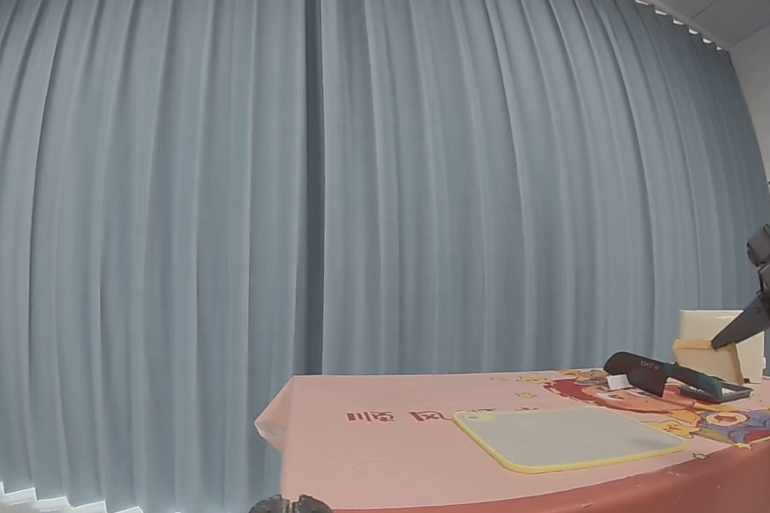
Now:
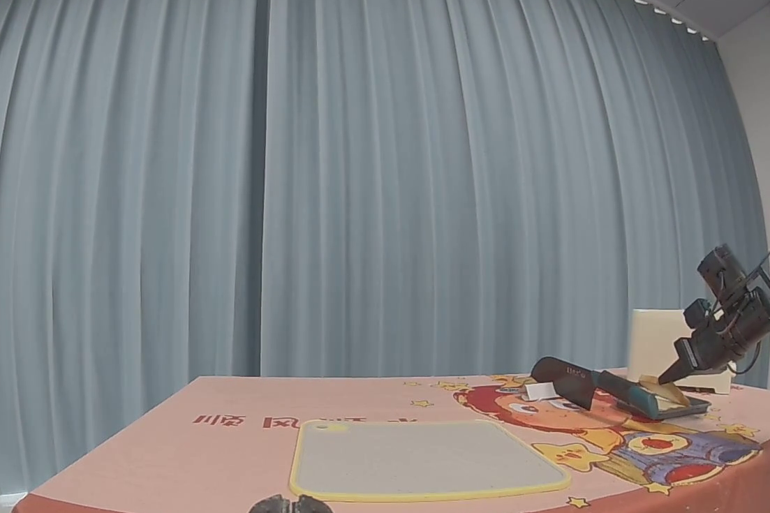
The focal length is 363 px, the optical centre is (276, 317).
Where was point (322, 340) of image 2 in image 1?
[382, 339]
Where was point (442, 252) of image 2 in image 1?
[491, 254]
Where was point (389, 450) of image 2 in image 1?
[546, 431]
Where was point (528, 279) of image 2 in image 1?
[568, 280]
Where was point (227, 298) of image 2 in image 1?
[288, 297]
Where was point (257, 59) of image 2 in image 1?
[309, 60]
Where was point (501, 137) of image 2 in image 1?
[542, 144]
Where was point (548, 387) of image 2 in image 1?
[622, 379]
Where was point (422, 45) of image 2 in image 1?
[467, 53]
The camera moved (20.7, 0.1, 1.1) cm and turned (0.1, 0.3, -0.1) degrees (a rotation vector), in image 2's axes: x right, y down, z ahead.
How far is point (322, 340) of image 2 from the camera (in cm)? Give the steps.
Match in image 1: (382, 339)
Lens distortion: small
Corrected for the turn = (382, 339) rotated by (-0.1, -0.3, 0.1) degrees = (380, 340)
Disparity in x = 380 - 322 = 58 px
Pixels from centre = 380 - 276 = 104 px
Depth = (focal length * move right - pixels from centre * move ahead) / disparity = (363 * 20.7 - 104 * 1.1) / 58 = (7514.1 - 114.4) / 58 = 7399.7 / 58 = 127.6 cm
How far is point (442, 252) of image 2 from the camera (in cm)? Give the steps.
Match in image 1: (491, 254)
Lens distortion: too large to triangulate
Depth by eye ≈ 125.0 cm
